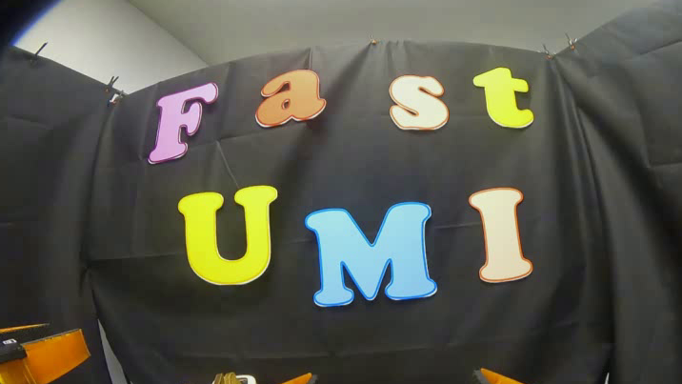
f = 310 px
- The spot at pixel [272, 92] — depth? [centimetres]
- around 96.7 centimetres
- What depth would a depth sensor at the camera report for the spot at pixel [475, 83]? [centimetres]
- around 93.7 centimetres
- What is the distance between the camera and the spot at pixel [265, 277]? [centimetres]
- around 82.3 centimetres
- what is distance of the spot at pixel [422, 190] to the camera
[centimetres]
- around 84.3 centimetres
